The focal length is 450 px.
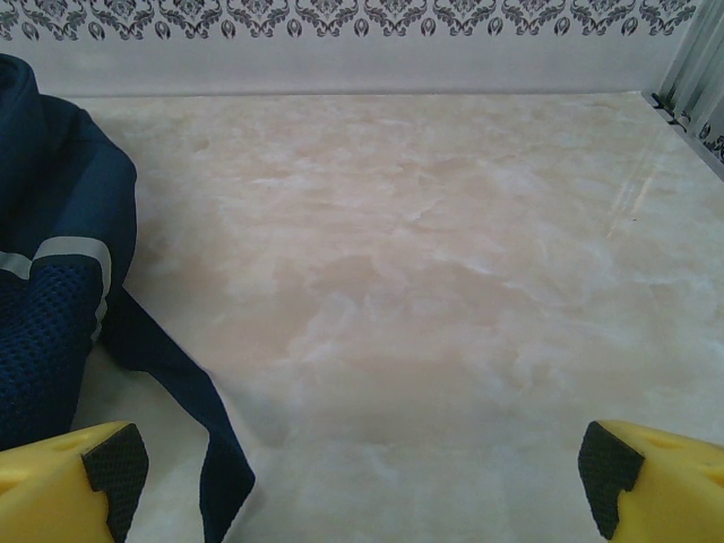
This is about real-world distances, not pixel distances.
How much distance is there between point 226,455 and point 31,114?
0.178 m

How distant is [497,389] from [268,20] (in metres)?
0.367

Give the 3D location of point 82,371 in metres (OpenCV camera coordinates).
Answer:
(-0.100, 0.034, 0.157)

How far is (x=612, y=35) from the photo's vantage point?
0.397m

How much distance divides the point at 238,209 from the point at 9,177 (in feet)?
0.399

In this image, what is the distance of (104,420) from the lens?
0.612 feet

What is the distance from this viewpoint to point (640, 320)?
0.220 meters

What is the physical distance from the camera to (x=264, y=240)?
0.263 m

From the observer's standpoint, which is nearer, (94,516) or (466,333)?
(94,516)

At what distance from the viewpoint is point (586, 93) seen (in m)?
0.434

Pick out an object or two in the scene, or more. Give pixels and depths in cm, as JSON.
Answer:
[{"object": "loose strap", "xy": [201, 398], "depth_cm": 19.0}]

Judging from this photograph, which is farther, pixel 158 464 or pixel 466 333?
pixel 466 333

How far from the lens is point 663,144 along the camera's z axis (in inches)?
13.20

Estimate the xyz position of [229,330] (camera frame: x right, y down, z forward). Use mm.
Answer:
(-65, 27, 218)

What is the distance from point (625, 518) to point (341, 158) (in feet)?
0.924

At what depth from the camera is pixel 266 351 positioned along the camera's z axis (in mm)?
210

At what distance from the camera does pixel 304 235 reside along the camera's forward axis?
0.869 feet
